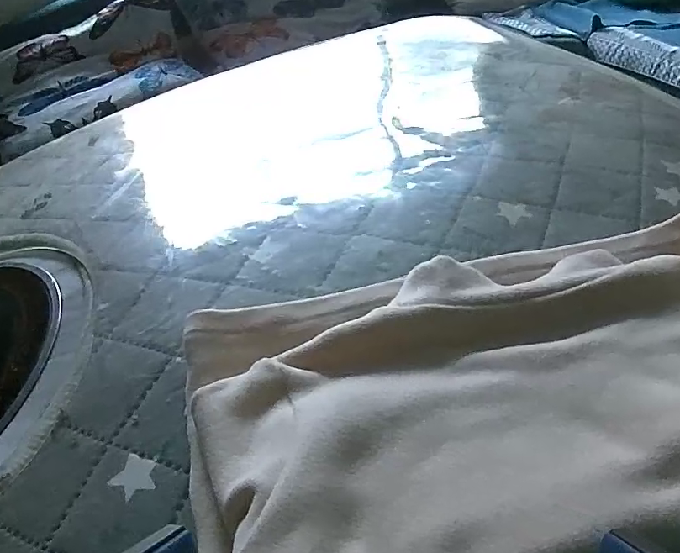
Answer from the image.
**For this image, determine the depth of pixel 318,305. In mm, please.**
Maybe 288 mm.

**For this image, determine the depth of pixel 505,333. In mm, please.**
Maybe 239 mm.

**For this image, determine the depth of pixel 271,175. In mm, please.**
Maybe 424 mm.

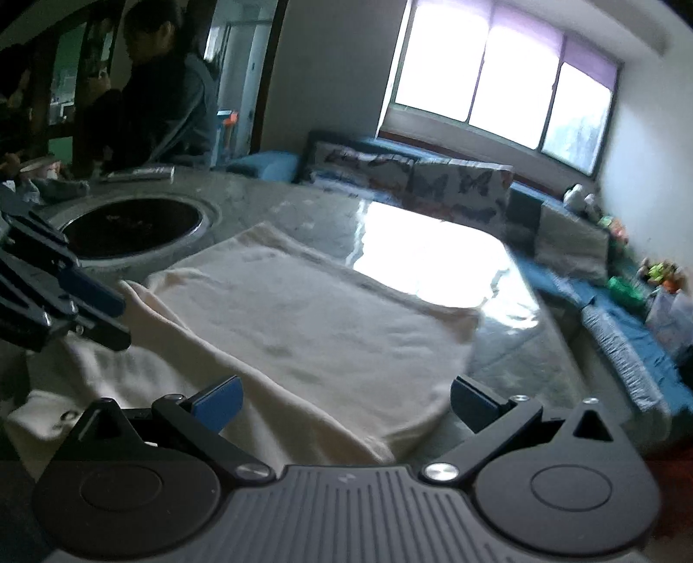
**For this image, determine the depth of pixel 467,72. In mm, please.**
Maybe 1993 mm.

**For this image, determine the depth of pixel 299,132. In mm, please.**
Maybe 1827 mm.

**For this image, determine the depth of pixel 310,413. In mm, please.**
Maybe 166 mm.

